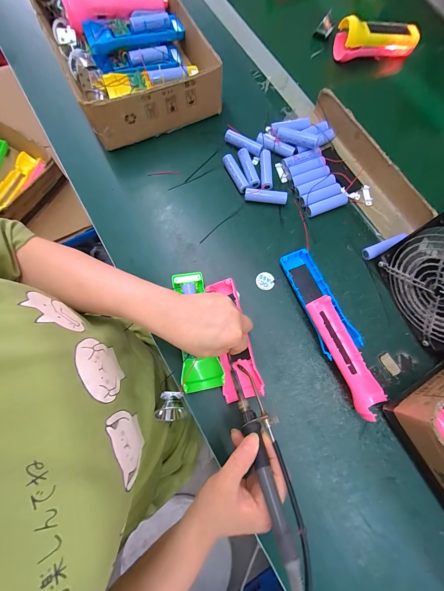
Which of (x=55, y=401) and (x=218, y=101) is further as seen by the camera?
(x=218, y=101)

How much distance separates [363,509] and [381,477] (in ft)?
0.14

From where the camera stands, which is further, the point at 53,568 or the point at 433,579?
the point at 433,579

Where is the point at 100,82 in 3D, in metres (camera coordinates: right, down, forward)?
(-0.195, -0.349, 0.426)

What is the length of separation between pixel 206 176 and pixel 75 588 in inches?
18.25

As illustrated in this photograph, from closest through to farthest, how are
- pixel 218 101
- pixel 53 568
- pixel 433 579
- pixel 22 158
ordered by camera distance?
pixel 53 568, pixel 433 579, pixel 218 101, pixel 22 158

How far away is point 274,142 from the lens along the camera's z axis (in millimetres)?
409

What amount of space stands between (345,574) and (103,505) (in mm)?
296

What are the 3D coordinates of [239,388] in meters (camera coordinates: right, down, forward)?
(0.023, 0.110, 0.293)

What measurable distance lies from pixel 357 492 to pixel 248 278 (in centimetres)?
30.5

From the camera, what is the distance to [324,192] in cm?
38.4

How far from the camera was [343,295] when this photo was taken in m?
0.35

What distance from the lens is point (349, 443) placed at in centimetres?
30.6

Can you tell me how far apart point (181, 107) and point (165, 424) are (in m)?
0.47

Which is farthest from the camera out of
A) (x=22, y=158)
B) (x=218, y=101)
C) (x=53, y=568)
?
(x=22, y=158)

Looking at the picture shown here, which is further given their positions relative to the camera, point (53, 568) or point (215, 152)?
point (215, 152)

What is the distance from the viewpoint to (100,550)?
0.18 meters

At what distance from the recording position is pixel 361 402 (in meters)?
0.29

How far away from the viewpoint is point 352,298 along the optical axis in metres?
0.35

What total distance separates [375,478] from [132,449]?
0.961ft

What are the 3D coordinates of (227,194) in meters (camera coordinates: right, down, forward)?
(0.011, -0.163, 0.407)

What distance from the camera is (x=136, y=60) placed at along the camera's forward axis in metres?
0.44

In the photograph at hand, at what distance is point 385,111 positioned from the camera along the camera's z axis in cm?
70.1
